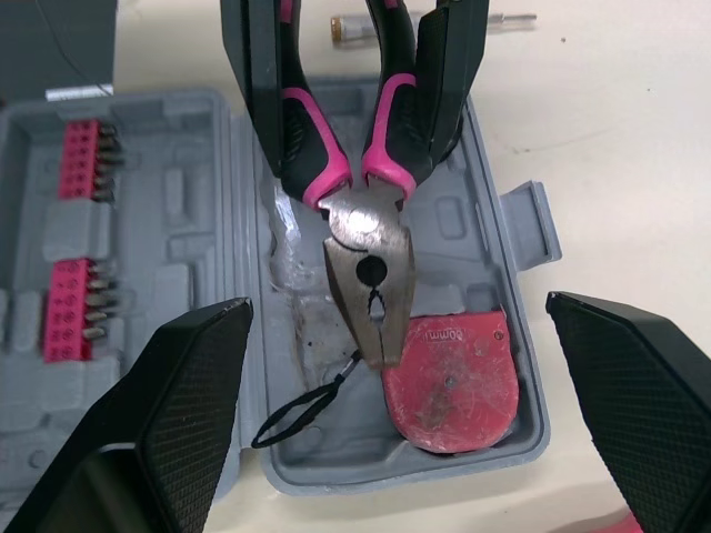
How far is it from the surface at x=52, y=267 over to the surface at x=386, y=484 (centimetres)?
18.2cm
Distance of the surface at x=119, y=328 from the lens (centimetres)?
19.6cm
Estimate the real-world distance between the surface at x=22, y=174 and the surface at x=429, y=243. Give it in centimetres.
21.2cm
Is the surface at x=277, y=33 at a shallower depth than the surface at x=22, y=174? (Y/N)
Y
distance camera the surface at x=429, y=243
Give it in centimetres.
21.6cm
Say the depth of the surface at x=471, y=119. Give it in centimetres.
23.3cm
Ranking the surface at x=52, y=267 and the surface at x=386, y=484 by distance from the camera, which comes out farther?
the surface at x=52, y=267
